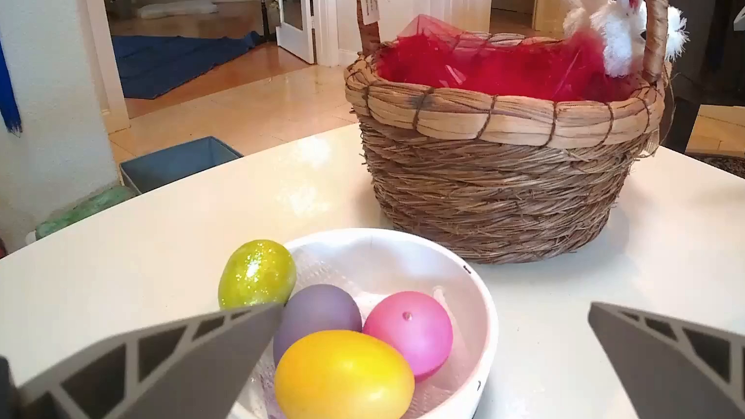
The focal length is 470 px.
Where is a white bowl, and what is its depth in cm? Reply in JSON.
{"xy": [384, 261], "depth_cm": 28.2}
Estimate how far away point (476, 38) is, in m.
0.444
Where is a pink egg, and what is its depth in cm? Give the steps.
Location: (411, 322)
Opposite edges: (382, 301), (446, 358)
Apparent size = √((446 - 382)² + (358 - 301)²) = 86 px
Actual size ≈ 3.8 cm
Distance from the camera = focal length × actual size / apparent size = 470 × 3.8 / 86 = 20.8 cm
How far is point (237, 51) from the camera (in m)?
3.881
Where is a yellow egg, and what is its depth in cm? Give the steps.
Location: (341, 382)
Opposite edges: (274, 383), (414, 383)
Apparent size = 414 - 274 = 140 px
Actual size ≈ 5.4 cm
Distance from the camera = focal length × actual size / apparent size = 470 × 5.4 / 140 = 18.1 cm
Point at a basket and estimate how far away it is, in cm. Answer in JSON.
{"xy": [497, 177], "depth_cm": 29.3}
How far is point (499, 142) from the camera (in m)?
0.274
